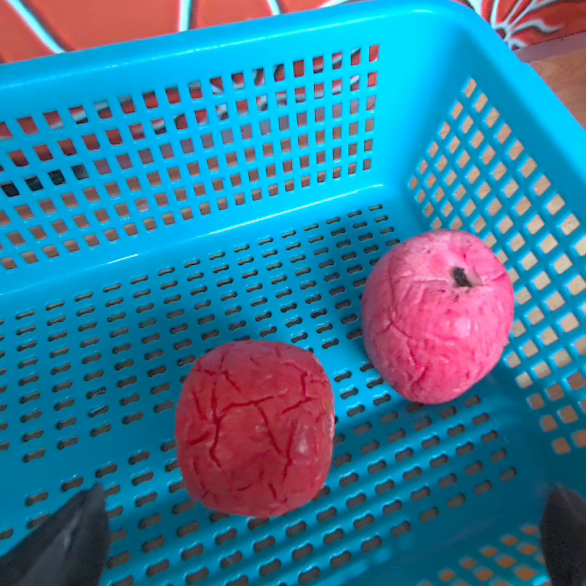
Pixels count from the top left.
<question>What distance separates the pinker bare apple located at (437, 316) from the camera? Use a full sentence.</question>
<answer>From the viewpoint of this photo, the pinker bare apple located at (437, 316) is 0.182 metres away.</answer>
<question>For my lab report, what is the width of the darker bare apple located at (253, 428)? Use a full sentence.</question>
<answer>From the image, the width of the darker bare apple located at (253, 428) is estimated at 0.060 metres.</answer>
